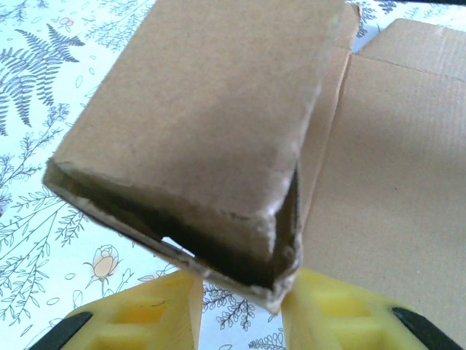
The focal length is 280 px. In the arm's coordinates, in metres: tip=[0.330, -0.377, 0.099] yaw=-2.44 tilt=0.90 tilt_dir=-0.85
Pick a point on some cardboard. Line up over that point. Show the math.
Cardboard: pixel (386, 227)
Going straight down, the gripper lands at: (244, 293)
Error right in the image ≈ 0.089 m
Error up in the image ≈ 0.037 m
Image right, in the arm's axes = (cos(yaw), sin(yaw)) = (cos(-2.44), sin(-2.44)) = (-0.764, -0.645)
Image up, in the arm's axes = (-sin(yaw), cos(yaw)) = (0.645, -0.764)
Move = error right · image right + error up · image up = 0.089 · (-0.764, -0.645) + 0.037 · (0.645, -0.764) = (-0.044, -0.086) m
Goal = tip + move = (0.330, -0.377) + (-0.044, -0.086) = (0.286, -0.463) m
Distance to move = √((-0.044)² + (-0.086)²) = 0.097 m
Lined up to begin with (within 0.02 m)? 0.097 ≥ 0.02, so no
